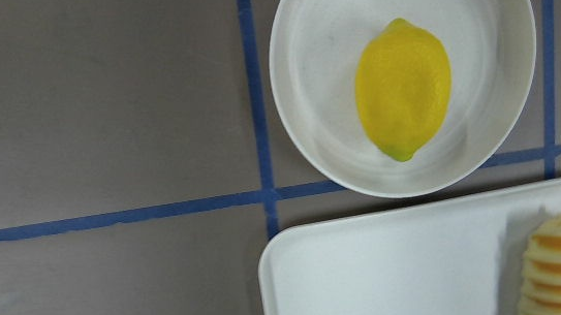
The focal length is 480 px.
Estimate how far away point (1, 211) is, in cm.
35.0
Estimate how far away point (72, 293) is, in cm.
37.0
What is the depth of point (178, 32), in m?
0.340
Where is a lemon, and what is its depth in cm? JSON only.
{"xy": [404, 74], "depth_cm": 30.5}
